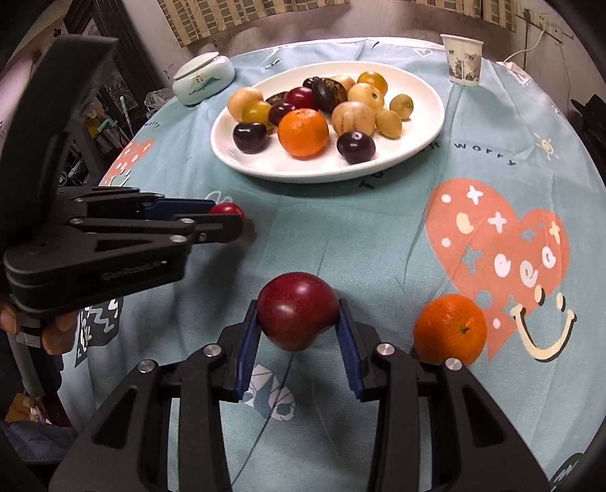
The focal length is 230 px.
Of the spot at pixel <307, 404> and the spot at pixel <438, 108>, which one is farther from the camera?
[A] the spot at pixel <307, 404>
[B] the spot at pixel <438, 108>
B
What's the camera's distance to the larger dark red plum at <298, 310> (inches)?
4 inches.
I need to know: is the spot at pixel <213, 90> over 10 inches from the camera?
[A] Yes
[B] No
A
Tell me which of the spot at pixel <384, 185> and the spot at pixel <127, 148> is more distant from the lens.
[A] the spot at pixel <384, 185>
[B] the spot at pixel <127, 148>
B
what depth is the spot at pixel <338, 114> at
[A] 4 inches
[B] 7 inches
B
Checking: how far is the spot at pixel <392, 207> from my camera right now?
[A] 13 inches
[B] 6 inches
B
